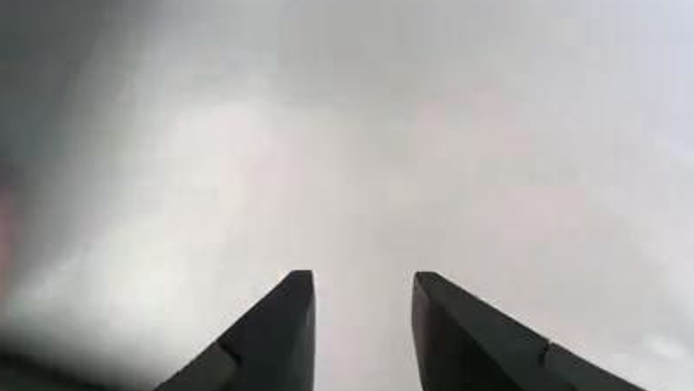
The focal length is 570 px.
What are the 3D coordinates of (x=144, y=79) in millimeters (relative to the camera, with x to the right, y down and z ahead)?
(-63, -36, 171)

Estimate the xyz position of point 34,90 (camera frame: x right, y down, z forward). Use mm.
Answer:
(-98, -33, 171)

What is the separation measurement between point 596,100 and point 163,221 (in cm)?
14.4

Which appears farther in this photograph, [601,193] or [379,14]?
[601,193]

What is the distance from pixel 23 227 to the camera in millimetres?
191

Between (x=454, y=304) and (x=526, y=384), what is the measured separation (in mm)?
26

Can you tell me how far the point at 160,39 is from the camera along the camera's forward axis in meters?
0.166

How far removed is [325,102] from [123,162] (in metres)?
0.069

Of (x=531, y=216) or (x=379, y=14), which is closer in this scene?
(x=379, y=14)

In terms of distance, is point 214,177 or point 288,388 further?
point 214,177

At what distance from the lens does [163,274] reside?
200 mm

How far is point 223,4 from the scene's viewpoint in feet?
0.534

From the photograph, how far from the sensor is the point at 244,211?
19.0cm

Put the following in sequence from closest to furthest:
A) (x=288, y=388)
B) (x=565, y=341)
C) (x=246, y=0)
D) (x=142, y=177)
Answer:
1. (x=288, y=388)
2. (x=246, y=0)
3. (x=142, y=177)
4. (x=565, y=341)

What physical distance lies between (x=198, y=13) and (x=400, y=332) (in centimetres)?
13.1

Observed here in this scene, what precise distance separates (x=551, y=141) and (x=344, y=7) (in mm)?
77

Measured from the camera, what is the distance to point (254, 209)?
19.0 cm

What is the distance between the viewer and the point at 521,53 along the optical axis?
171 mm

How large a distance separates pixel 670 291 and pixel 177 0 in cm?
19.2

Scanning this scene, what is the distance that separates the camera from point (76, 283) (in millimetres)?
200

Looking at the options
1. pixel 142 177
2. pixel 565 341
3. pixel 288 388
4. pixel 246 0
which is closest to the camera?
pixel 288 388

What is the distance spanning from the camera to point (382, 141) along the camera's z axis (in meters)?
0.181

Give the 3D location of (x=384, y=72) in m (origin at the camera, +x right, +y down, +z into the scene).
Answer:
(0.011, -0.037, 0.172)
